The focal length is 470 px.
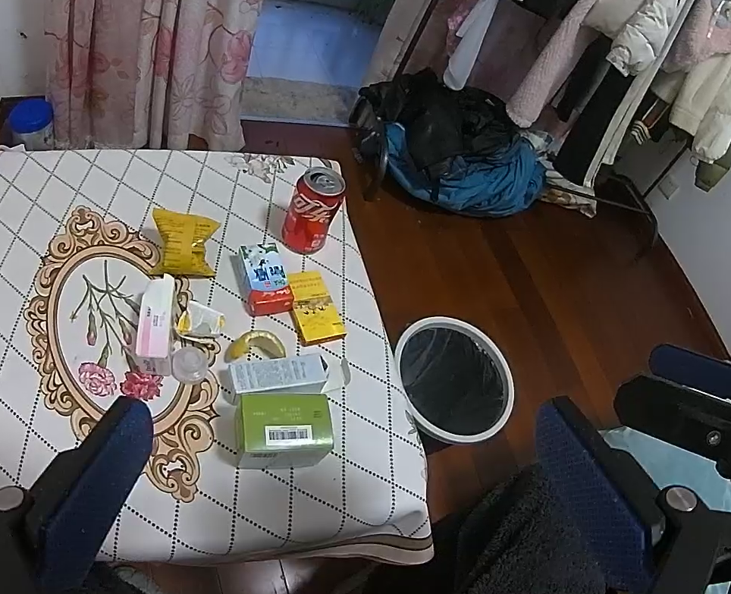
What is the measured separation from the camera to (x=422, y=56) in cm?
134.5

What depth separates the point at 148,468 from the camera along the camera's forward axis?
40.5 cm

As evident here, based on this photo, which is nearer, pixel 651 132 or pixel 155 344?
pixel 155 344

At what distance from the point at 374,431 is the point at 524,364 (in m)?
0.852

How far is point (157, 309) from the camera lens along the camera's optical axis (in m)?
0.457

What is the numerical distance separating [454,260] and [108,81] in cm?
109.5

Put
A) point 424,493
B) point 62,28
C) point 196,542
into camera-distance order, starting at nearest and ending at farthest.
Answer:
point 196,542, point 424,493, point 62,28

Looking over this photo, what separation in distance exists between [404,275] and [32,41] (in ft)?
4.284

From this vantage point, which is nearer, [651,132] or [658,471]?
[658,471]

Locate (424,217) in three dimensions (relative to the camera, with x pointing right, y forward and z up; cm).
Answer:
(18.8, 145.5, 25.0)

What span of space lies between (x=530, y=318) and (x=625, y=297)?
581 mm

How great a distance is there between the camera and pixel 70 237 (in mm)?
509

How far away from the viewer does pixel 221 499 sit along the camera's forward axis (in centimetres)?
41.7

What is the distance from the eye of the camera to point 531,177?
147.7 centimetres

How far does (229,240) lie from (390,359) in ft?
0.861

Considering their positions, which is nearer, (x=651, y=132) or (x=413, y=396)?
(x=413, y=396)

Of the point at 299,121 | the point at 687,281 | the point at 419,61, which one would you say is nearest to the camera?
the point at 419,61

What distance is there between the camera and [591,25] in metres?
1.005

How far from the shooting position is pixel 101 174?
57.9 cm

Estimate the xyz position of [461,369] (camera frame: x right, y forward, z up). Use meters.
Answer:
(0.196, 0.934, -0.148)

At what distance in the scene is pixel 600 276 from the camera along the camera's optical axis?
1.635 meters

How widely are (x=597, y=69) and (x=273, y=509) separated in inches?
65.84

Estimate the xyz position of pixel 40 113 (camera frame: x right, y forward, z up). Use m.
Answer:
(-0.844, 0.924, 0.464)
